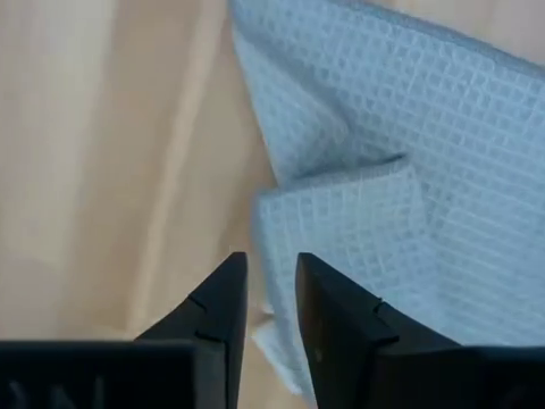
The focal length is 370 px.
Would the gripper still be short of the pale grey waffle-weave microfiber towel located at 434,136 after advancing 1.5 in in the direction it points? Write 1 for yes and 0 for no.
1

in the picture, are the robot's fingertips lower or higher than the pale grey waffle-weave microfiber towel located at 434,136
lower

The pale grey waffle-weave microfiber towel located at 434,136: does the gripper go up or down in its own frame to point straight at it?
up

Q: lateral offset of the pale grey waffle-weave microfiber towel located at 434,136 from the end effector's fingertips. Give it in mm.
87 right

